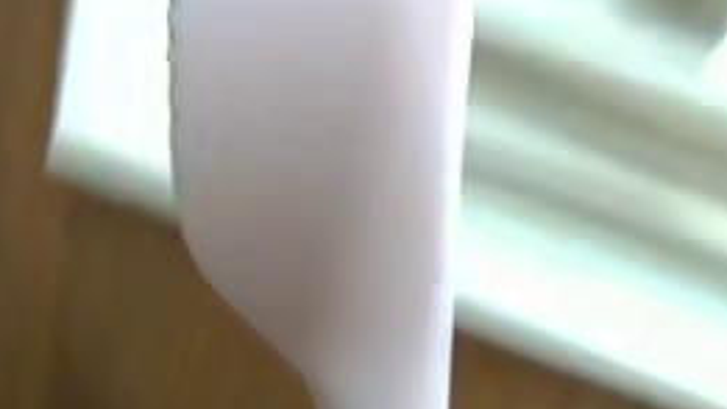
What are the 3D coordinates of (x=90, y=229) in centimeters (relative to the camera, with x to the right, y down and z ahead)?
(-12.4, 1.1, 41.5)

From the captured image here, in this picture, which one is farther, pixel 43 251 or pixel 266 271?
pixel 43 251

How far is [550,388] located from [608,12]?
140 millimetres

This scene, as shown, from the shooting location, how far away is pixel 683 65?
293 millimetres

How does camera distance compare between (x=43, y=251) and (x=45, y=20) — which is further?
(x=43, y=251)

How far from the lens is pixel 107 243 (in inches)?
16.28

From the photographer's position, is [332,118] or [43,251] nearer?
[332,118]

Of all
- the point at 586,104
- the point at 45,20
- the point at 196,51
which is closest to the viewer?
the point at 196,51

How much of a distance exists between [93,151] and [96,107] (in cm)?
2.0

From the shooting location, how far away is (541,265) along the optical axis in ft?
0.95

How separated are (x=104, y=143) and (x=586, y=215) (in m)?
0.18

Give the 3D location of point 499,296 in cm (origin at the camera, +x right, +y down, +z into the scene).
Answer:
(4.3, 2.9, 28.6)

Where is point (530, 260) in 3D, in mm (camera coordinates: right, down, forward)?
(54, 18, 290)

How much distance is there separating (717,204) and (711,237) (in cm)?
1.2

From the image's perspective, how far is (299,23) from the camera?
0.08 metres

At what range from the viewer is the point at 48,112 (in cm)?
41.1

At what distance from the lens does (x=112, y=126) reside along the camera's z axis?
340mm

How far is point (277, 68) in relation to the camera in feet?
0.26

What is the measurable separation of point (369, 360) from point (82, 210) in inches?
13.58

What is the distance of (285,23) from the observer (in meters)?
0.08

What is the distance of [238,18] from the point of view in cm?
7.7

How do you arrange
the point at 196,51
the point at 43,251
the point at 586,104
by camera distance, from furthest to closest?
the point at 43,251, the point at 586,104, the point at 196,51

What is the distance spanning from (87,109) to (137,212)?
7.3 centimetres
